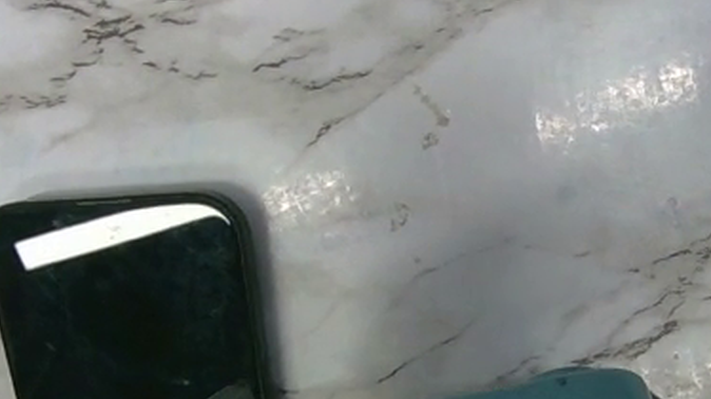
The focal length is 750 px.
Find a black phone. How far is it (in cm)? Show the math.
Position in the image: (126, 304)
Endpoints: (7, 350), (256, 289)
Size in pixels = √((256 - 7)² + (350 - 289)²) = 256 px
Actual size ≈ 7.3 cm
Depth = focal length × actual size / size in pixels = 750 × 7.3 / 256 = 21.4 cm
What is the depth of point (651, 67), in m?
0.189
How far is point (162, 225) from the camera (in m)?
0.193
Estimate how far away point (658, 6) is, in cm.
18.5
